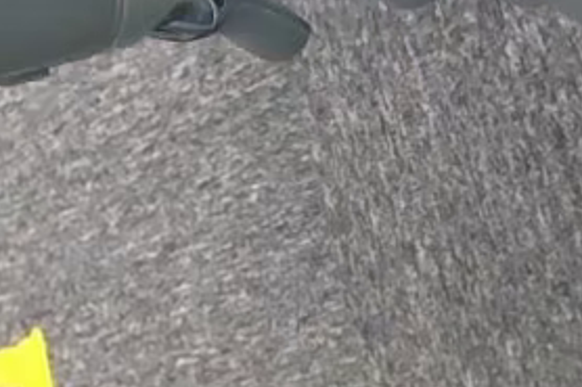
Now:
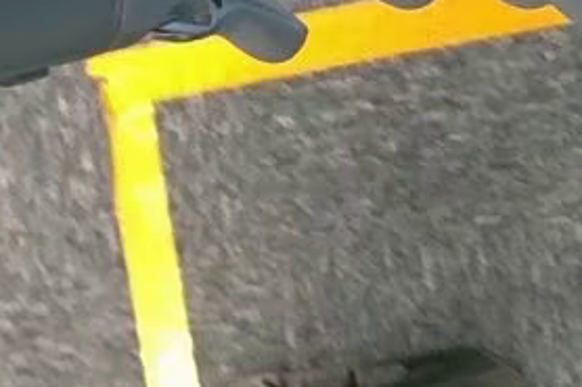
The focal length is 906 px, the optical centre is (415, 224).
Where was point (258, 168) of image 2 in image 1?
[524, 265]
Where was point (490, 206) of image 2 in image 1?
out of view
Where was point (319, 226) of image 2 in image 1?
out of view
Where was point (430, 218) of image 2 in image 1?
out of view
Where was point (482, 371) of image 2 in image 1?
out of view
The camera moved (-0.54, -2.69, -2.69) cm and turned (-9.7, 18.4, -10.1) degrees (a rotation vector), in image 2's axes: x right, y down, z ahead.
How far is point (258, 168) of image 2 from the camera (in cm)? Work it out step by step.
Match in image 1: (524, 265)
Lens distortion: small
Corrected for the turn = (524, 265) rotated by (9.7, -18.4, 10.1) degrees = (235, 103)
Parallax in y = 103 − 168 = -65 px
Pixels from centre = 103 − 224 = -121 px
Depth = (focal length × move down − pixels from centre × move ahead) / parallax = (906 × (-2.69) − (-121) × (-2.69)) / (-65) = (-2437.14 − 325.49) / (-65) = -2762.63 / (-65) = 42.5 cm
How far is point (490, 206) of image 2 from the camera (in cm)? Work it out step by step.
Match in image 1: out of view, so can't triangulate
Estimated depth ≈ 41.7 cm
